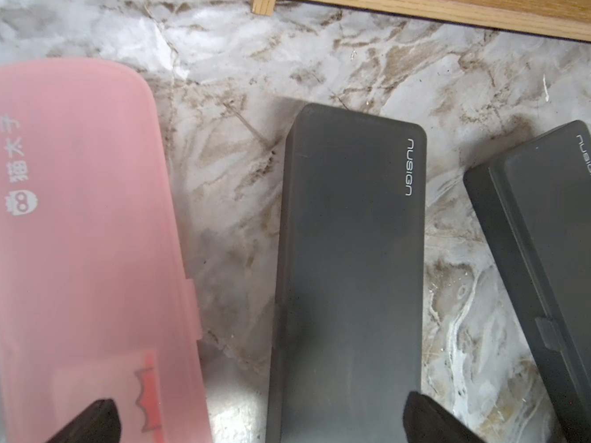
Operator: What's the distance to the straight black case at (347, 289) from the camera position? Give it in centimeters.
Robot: roughly 13.6 cm
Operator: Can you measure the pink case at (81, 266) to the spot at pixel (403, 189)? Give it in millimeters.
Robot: roughly 146 mm
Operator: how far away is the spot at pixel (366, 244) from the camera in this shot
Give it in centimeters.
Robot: roughly 14.2 cm
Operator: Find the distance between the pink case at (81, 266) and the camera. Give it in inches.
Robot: roughly 4.3 in
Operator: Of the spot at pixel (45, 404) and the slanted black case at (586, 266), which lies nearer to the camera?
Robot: the spot at pixel (45, 404)
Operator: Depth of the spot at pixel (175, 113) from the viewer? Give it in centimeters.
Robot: roughly 14.7 cm
